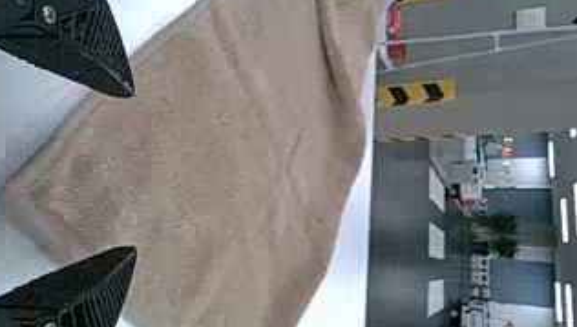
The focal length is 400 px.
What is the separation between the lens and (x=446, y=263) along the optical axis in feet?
27.87

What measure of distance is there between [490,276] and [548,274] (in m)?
1.75

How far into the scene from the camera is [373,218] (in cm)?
364.5

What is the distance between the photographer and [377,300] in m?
3.66

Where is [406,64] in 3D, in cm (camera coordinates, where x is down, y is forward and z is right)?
(-55.3, 224.3, 66.0)

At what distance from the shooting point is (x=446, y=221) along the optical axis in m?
8.72

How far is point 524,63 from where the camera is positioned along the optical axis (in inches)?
79.53

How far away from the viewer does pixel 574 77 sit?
191.3cm

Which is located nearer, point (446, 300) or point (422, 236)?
point (422, 236)

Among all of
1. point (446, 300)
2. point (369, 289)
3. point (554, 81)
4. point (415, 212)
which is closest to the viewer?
point (554, 81)

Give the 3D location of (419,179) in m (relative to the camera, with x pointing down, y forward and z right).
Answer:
(0.244, 5.843, 1.911)

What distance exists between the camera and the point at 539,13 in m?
2.05

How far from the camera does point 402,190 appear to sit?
478.2 cm

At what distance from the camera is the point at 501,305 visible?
1348.6 cm

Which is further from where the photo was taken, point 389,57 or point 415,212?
point 415,212

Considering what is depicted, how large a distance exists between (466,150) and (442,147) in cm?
148.4

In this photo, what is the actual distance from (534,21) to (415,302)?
4.28m

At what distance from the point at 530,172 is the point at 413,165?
392.98 inches

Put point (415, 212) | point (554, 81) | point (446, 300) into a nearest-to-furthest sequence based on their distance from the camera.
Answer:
point (554, 81) < point (415, 212) < point (446, 300)

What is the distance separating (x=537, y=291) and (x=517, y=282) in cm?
62.3

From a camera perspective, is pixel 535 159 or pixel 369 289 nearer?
pixel 369 289

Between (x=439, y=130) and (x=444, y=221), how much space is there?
615.7cm

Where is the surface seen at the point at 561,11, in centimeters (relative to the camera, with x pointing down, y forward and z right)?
(-76.1, 201.1, 137.0)
